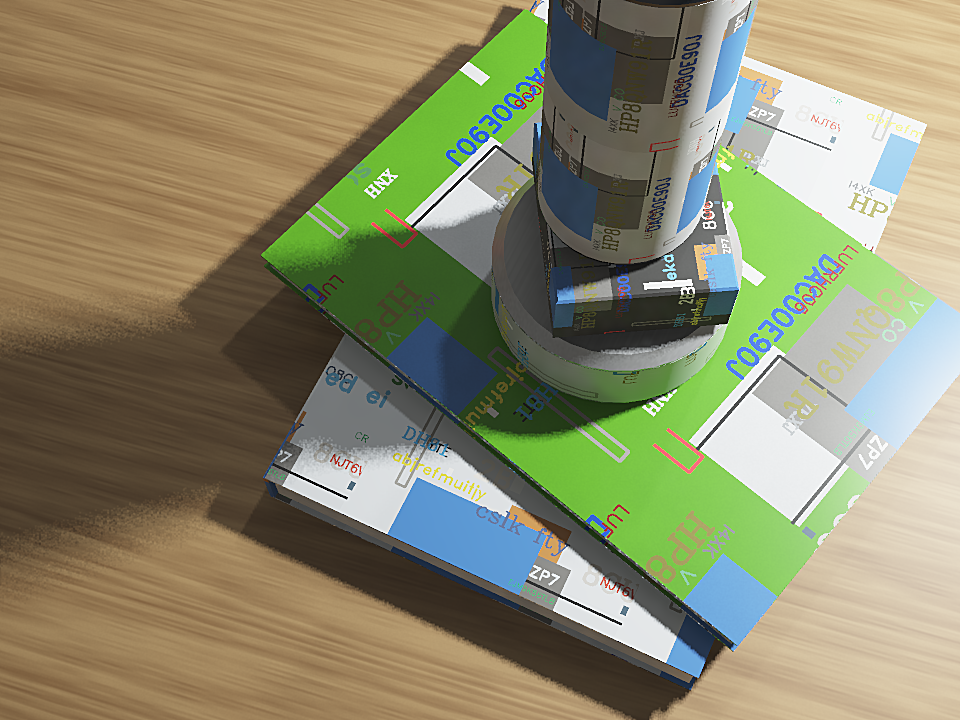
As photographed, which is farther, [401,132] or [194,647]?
[401,132]

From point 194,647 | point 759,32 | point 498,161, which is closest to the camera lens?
point 194,647

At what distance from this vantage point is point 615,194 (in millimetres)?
410

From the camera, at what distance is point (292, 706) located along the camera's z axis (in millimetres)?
485

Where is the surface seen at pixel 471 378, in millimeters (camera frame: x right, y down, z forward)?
(-3, 6, 503)

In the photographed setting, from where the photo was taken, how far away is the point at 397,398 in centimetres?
50.9

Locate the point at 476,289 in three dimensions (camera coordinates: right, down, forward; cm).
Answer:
(-0.1, -2.5, 51.7)

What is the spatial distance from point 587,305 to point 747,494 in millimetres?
91

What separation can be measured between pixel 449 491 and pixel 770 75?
0.213 m

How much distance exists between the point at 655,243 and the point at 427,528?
0.420 ft

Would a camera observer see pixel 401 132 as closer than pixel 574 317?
No

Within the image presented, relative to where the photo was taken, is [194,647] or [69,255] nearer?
[194,647]

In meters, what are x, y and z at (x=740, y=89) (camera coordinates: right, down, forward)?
(0.102, -0.106, 0.564)

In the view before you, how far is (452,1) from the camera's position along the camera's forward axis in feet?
1.994

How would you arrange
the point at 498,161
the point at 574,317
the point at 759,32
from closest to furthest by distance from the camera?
1. the point at 574,317
2. the point at 498,161
3. the point at 759,32

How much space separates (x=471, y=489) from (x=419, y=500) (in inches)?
0.72

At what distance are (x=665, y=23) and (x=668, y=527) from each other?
0.196 m

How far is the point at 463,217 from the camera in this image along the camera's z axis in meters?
0.530

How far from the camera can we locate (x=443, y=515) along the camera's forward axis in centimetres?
49.1

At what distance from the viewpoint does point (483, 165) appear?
0.539 m

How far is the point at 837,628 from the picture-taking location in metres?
0.495

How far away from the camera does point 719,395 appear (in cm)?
49.9

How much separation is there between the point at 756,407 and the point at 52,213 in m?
0.282
